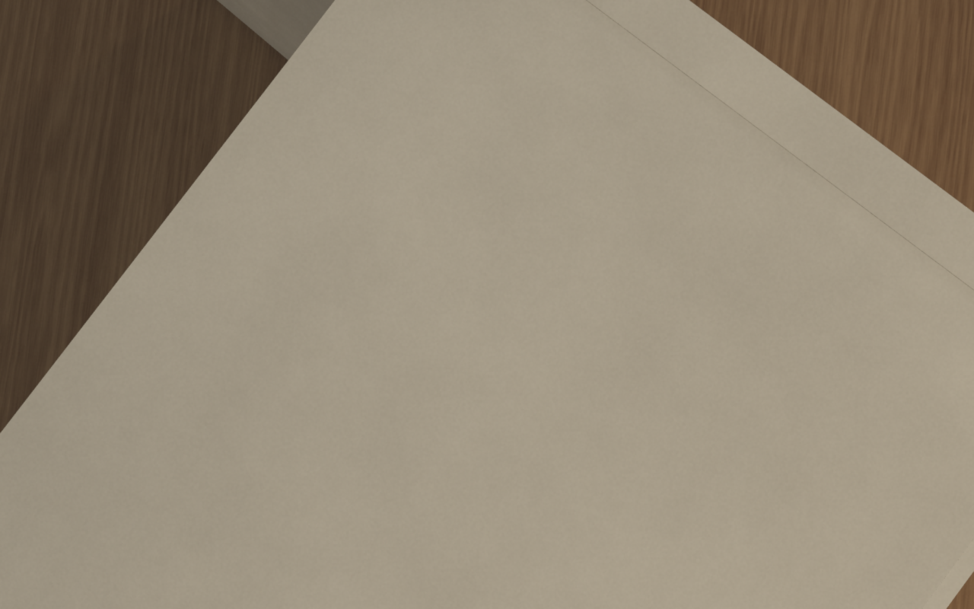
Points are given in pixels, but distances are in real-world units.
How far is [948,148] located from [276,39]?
0.58 meters

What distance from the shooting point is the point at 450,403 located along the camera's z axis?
0.20 meters

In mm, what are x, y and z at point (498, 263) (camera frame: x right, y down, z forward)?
(2, -9, 203)

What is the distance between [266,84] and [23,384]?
1.091 feet

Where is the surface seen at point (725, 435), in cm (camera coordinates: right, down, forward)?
(5.0, 2.7, 20.2)

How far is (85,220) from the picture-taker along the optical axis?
83.1 centimetres

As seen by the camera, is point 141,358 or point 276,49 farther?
point 276,49

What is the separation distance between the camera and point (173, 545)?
7.92 inches

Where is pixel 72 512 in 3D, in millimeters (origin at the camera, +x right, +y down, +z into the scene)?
(-87, 44, 201)

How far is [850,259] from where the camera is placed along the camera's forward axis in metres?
0.20

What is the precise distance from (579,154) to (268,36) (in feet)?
2.08

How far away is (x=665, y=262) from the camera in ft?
0.67

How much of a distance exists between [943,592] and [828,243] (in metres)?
0.08

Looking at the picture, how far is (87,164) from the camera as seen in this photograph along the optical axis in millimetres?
833

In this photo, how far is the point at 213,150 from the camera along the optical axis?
833mm

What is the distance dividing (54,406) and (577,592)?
11.7 centimetres

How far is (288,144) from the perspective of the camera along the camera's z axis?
0.20 m

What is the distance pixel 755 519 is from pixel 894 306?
5.4cm

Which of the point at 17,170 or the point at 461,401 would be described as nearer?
the point at 461,401

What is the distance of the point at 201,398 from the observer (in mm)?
202
